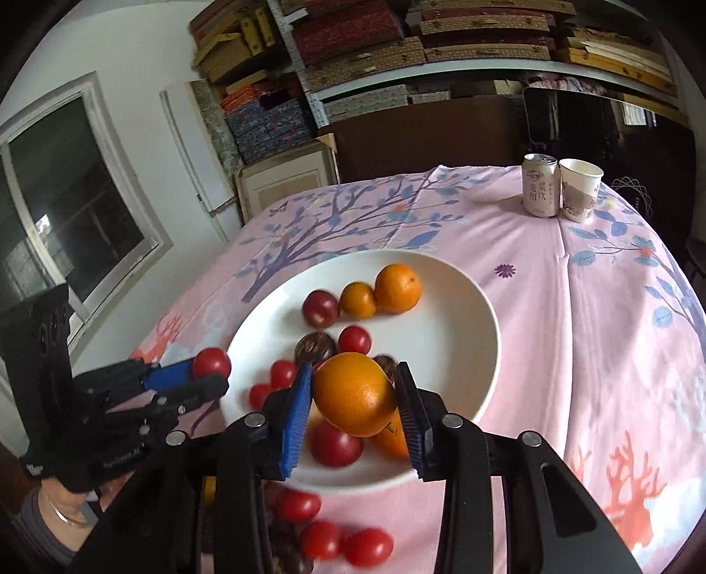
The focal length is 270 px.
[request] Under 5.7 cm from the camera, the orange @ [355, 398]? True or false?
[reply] false
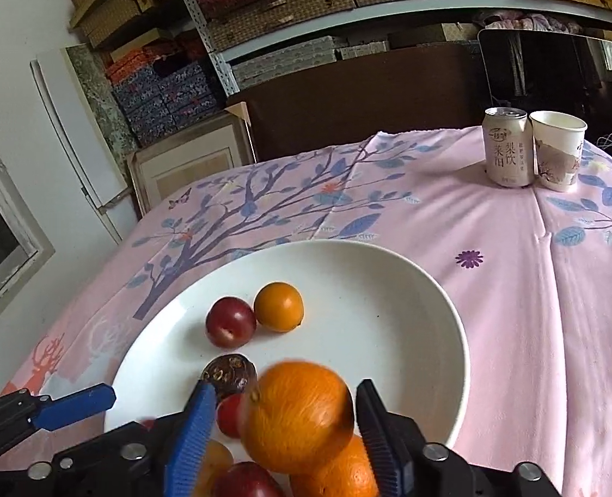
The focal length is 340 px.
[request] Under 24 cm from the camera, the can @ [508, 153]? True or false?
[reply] false
